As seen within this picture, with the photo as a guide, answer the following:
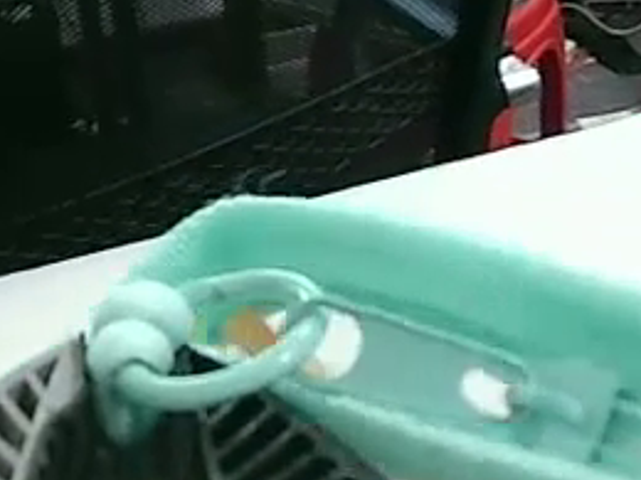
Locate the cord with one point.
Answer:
[146, 326]

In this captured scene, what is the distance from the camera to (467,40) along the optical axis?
31.75 inches

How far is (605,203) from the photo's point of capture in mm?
456

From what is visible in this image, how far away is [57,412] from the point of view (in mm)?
113

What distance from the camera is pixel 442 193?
1.555 feet

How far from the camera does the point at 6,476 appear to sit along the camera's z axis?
0.105 metres

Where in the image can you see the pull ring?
(218, 345)

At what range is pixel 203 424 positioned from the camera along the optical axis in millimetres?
117

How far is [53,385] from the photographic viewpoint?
0.387ft
